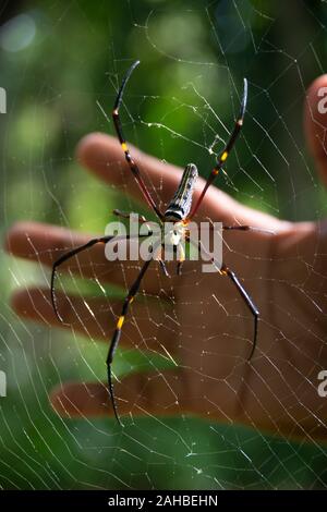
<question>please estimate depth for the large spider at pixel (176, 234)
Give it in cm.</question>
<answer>about 34.7 cm</answer>
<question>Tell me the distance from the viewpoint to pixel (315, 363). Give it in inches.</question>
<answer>about 14.5 in</answer>
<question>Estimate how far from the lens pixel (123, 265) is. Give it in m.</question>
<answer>about 0.441 m</answer>
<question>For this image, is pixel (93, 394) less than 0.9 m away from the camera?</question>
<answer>yes</answer>
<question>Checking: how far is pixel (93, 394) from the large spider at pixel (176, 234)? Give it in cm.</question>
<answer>about 11.3 cm</answer>
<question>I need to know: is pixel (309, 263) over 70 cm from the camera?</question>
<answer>no</answer>
